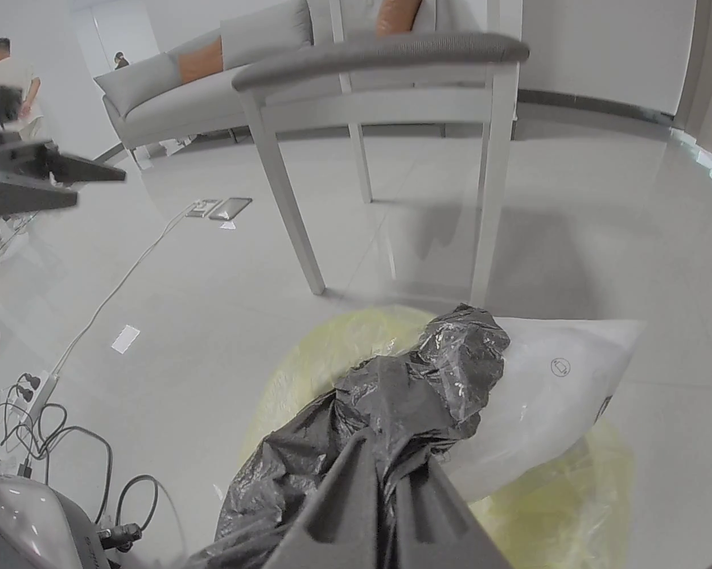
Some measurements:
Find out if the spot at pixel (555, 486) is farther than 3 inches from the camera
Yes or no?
yes
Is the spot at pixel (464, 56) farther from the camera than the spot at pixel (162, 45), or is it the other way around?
The spot at pixel (162, 45), by depth.
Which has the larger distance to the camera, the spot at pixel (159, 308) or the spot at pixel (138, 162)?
The spot at pixel (138, 162) is further away.
